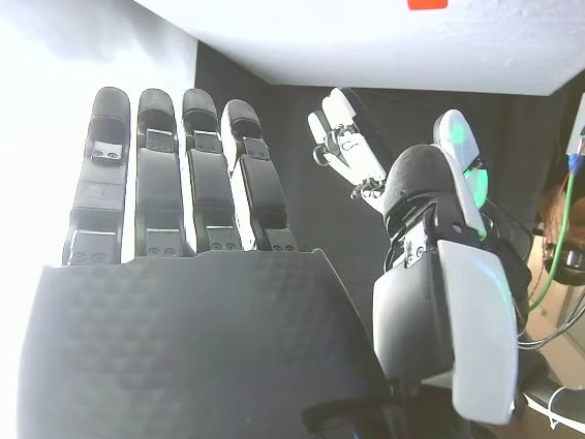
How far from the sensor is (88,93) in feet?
1.516

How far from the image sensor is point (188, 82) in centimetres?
58.7

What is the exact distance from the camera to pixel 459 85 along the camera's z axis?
0.634 metres

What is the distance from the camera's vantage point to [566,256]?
1.068 m
